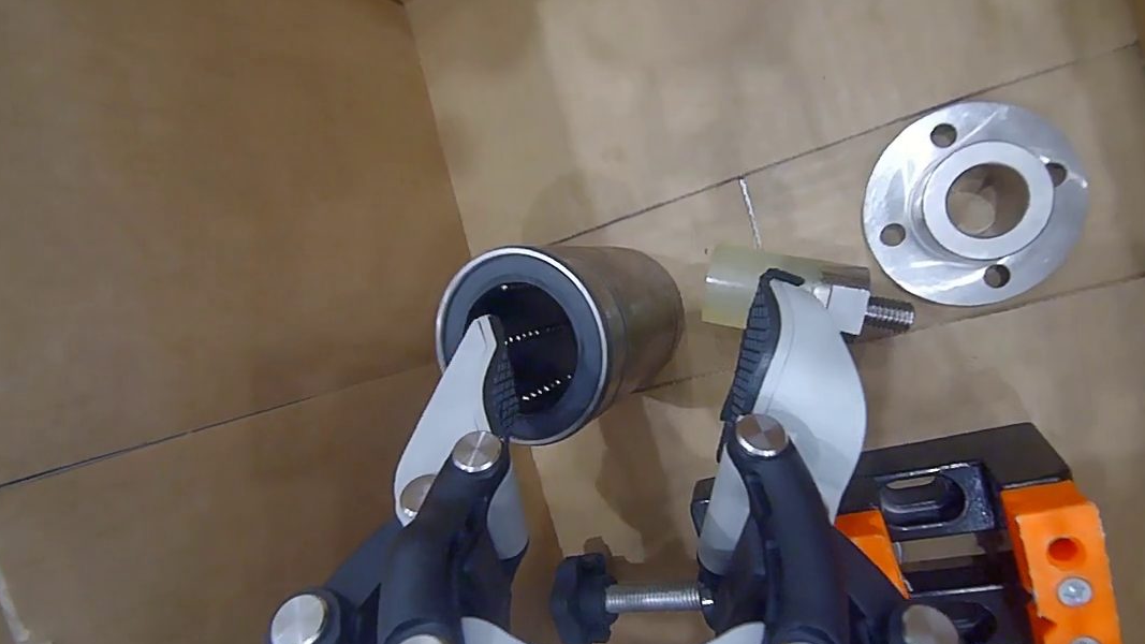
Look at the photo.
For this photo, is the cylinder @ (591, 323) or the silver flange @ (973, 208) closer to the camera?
the cylinder
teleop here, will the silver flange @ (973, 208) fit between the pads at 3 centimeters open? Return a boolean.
false
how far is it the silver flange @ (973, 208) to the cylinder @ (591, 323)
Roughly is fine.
12 centimeters
